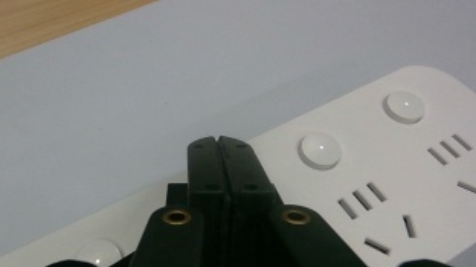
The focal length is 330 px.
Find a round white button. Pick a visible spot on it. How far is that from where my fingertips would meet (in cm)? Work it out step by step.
Where the fingertips would meet: pixel (207, 167), depth ≈ 10.8 cm
Round white button: pixel (402, 102), depth ≈ 12.8 cm
Ahead = object depth - fingertip depth = 12.8 - 10.8 = 2.0 cm
Right of the fingertips ≈ 7.7 cm
Down from the fingertips ≈ -2.6 cm
Total distance = √(ahead² + right² + down²) = √(2.0² + 7.7² + (-2.6)²) = 8.4 cm
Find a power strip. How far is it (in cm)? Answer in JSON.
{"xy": [395, 159], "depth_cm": 11.8}
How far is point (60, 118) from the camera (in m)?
0.168
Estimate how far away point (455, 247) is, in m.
0.102
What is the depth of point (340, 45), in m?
0.194
